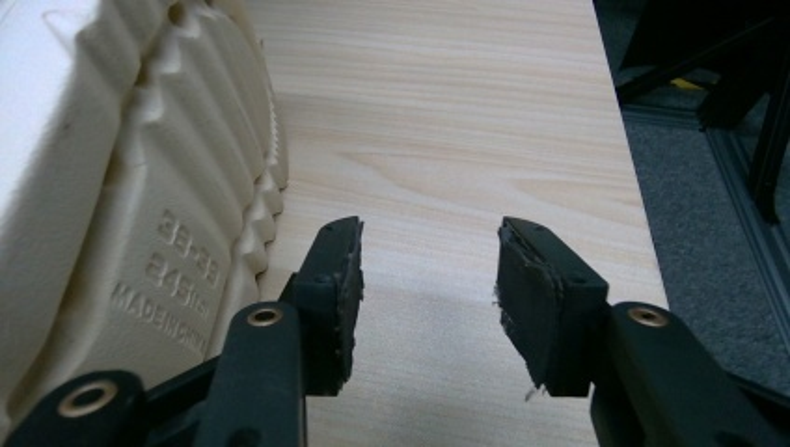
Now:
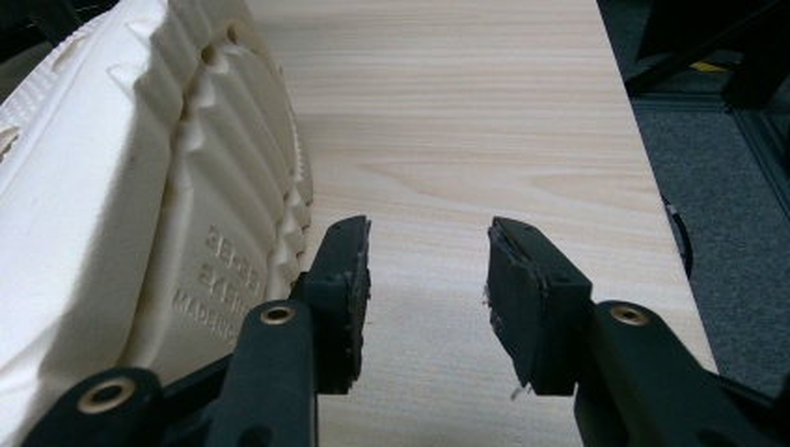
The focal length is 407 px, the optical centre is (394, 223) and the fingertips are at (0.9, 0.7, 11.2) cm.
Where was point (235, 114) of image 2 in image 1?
[204, 85]
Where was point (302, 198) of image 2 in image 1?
[276, 183]
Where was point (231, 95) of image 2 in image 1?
[201, 64]
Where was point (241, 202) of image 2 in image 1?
[204, 184]
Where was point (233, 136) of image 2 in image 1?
[200, 110]
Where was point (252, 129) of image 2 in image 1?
[223, 103]
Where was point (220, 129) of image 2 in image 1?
[185, 100]
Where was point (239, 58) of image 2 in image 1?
[213, 23]
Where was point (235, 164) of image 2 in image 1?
[200, 141]
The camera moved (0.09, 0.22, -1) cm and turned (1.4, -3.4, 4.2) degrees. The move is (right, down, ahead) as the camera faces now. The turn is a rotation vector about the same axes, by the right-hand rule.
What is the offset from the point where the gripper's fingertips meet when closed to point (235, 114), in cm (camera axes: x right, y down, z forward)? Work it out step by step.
Same point in image 1: (204, 85)
Lens distortion: small
With the camera's turn undone = (204, 85) rotated by (-1.4, 3.4, -4.2) degrees = (225, 112)
Parallax in x = 225 - 235 = -10 px
Pixels from centre = 225 - 394 = -169 px
Depth = (focal length · move right - pixels from centre · move ahead) / parallax = (407 · 0.09 - (-169) · (-1)) / (-10) = (36.63 - 169) / (-10) = -132.37 / (-10) = 13.2 cm
Right of the camera = (x - centre x) · depth / focal length = (235 - 394) · 13.2 / 407 = -5.2 cm
Down from the camera = (y - centre y) · depth / focal length = (114 - 223) · 13.2 / 407 = -3.5 cm
From the fingertips = (right, down, depth) - fingertips = (-5.2, -3.5, 13.2) - (0.9, 0.7, 11.2) = (-6.1, -4.2, 2.0) cm
Is that point where the fingertips would close? no
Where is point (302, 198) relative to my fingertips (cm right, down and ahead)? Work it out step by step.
Same point in image 1: (276, 183)
Lens distortion: small
With the camera's turn undone = (276, 183) rotated by (-1.4, 3.4, -4.2) degrees = (300, 201)
Parallax in y = 201 - 198 = 3 px, too small to triangulate
Depth ≈ 19.3 cm
Right of the camera = (x - centre x) · depth / focal length = (302 - 394) · 19.3 / 407 = -4.4 cm
Down from the camera = (y - centre y) · depth / focal length = (198 - 223) · 19.3 / 407 = -1.2 cm
From the fingertips = (right, down, depth) - fingertips = (-4.4, -1.2, 19.3) - (0.9, 0.7, 11.2) = (-5.3, -1.9, 8.1) cm
Is that point where the fingertips would close? no
